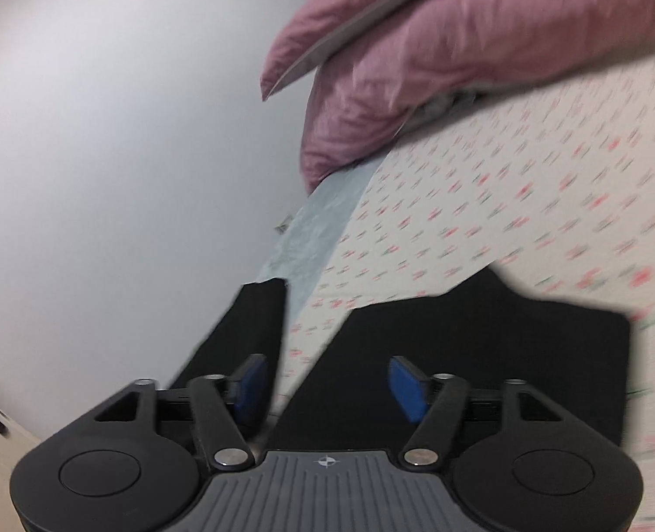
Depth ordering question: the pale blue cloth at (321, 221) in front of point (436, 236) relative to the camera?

No

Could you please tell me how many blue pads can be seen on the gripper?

Two blue pads.

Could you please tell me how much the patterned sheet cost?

Sorry, I can't tell its price from the photo.

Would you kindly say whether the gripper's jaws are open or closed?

They are open.

